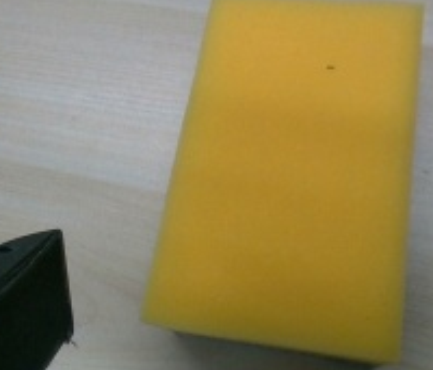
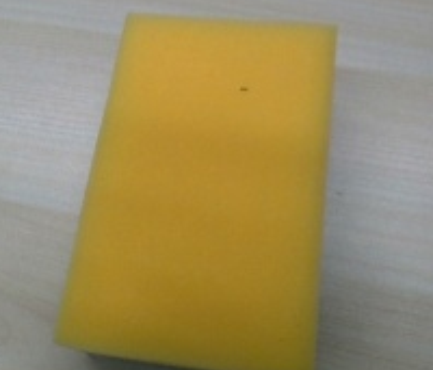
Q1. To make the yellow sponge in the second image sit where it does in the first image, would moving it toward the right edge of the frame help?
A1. yes

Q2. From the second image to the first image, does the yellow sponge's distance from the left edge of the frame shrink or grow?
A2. grow

